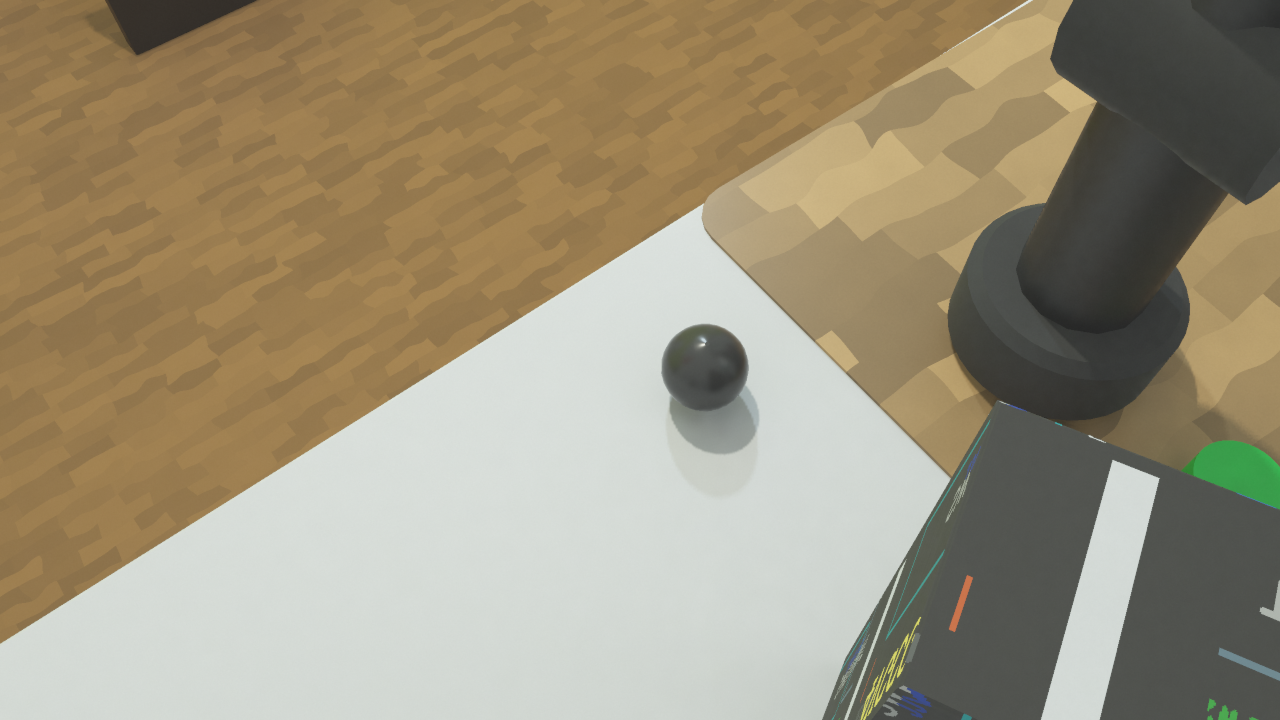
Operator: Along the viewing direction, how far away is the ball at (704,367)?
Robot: 0.348 meters
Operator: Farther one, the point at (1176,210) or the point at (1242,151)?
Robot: the point at (1176,210)
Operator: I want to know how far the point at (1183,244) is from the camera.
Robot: 0.308 meters
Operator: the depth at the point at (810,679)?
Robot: 0.322 meters
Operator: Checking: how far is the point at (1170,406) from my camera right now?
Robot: 0.371 meters
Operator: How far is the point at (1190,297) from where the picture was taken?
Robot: 0.395 meters
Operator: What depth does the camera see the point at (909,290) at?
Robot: 0.396 meters
